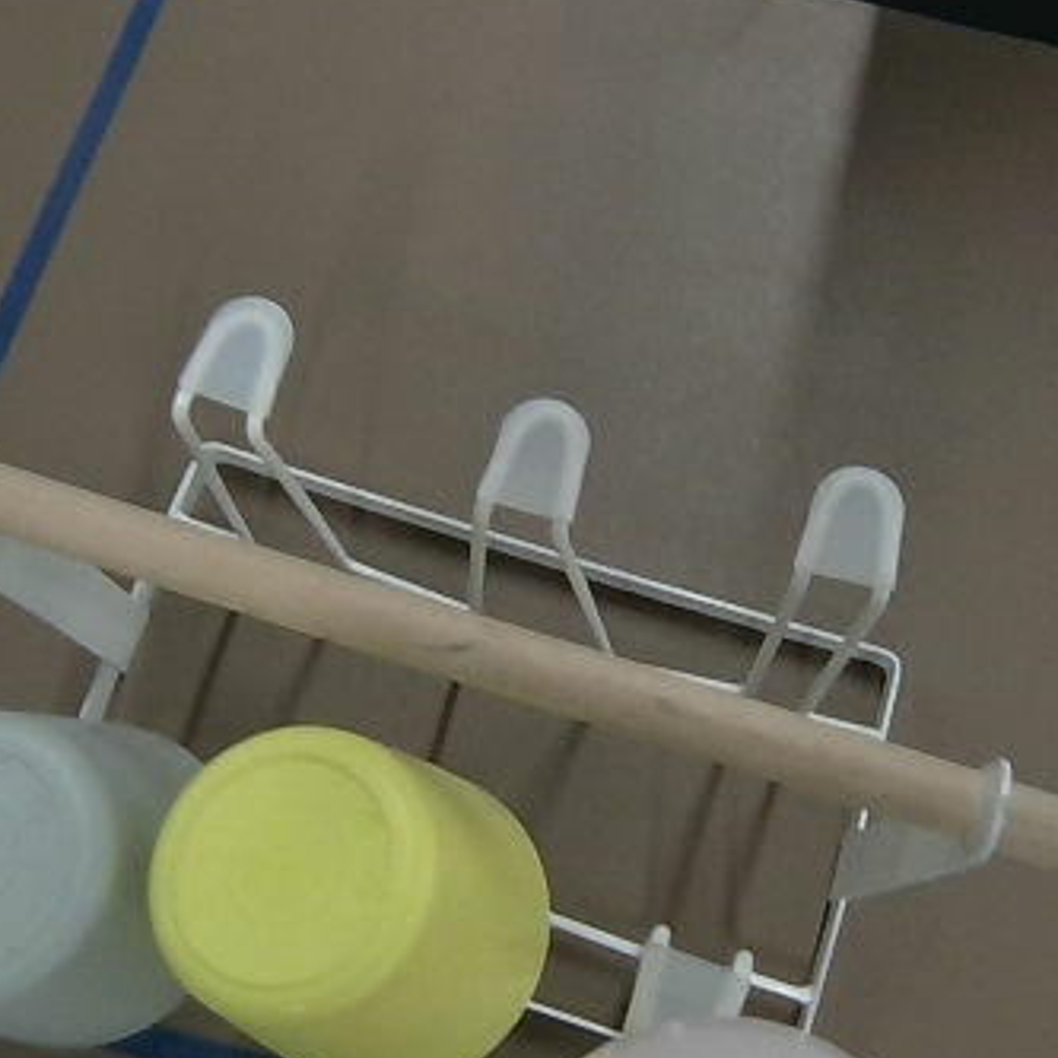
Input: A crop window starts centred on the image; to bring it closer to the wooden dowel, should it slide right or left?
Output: right
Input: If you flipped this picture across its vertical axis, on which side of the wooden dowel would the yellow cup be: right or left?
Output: right
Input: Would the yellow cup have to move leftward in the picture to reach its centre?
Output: no
